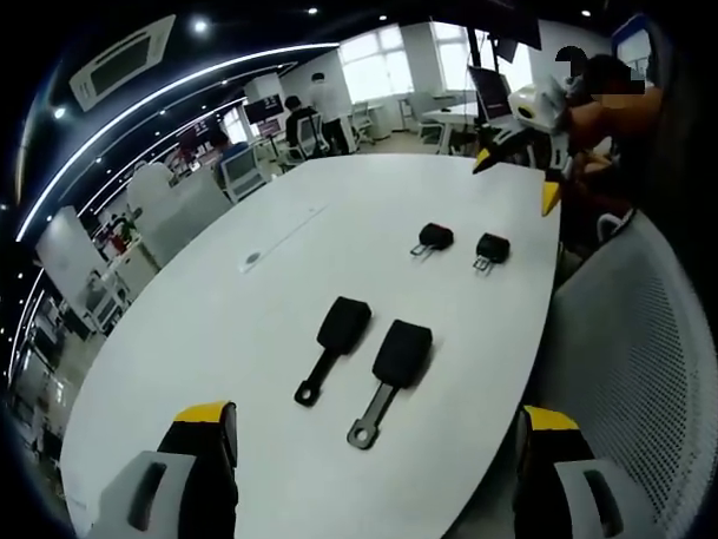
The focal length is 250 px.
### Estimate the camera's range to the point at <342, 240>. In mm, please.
505 millimetres.

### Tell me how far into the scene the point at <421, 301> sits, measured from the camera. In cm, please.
33.8 centimetres.

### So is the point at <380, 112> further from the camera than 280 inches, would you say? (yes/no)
No.

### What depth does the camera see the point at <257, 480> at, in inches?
7.8 inches.

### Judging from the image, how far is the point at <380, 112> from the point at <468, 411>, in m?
4.932 metres.

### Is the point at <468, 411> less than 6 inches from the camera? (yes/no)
No.

